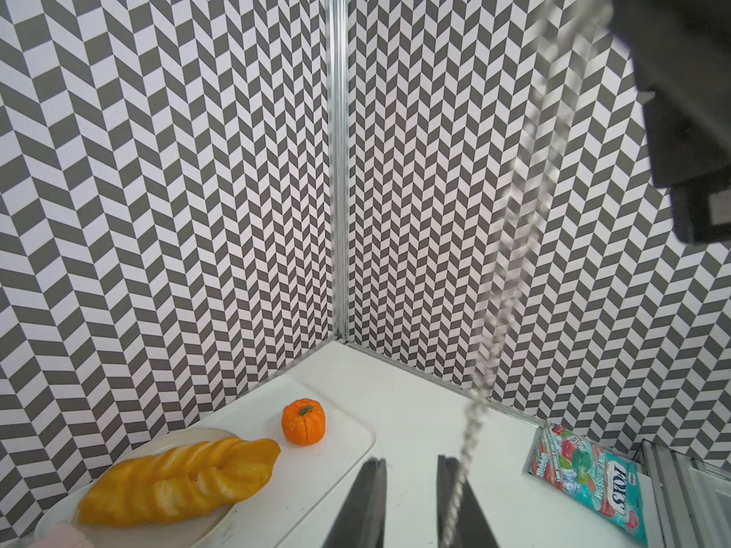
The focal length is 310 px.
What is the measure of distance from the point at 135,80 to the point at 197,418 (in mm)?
507

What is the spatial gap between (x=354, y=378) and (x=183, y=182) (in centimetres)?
46.9

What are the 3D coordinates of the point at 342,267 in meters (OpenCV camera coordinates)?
(-0.053, -0.011, 0.794)

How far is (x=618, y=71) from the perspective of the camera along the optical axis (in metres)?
0.41

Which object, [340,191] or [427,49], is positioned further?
[340,191]

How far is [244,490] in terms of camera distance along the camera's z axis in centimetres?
40.2

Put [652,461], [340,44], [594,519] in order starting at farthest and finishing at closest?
[340,44] > [652,461] > [594,519]

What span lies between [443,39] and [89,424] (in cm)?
77.5

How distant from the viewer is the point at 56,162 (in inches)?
14.92

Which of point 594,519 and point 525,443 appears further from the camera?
point 525,443

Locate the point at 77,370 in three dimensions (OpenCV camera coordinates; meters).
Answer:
(-0.378, 0.121, 0.426)

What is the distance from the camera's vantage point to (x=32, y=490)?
1.335ft

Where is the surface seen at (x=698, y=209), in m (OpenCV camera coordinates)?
(0.107, -0.020, 0.092)

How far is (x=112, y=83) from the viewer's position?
1.319 feet

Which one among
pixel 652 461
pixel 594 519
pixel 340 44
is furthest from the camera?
pixel 340 44

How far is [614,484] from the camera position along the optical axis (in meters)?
0.43

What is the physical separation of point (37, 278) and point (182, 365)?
221mm

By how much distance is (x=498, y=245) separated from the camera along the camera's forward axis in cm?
56.2

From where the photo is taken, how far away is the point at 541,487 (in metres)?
0.45

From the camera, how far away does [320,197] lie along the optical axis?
71.9 centimetres

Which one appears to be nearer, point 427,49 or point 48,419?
point 48,419

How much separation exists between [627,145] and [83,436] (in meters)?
0.86

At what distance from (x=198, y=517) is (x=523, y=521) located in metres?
0.45
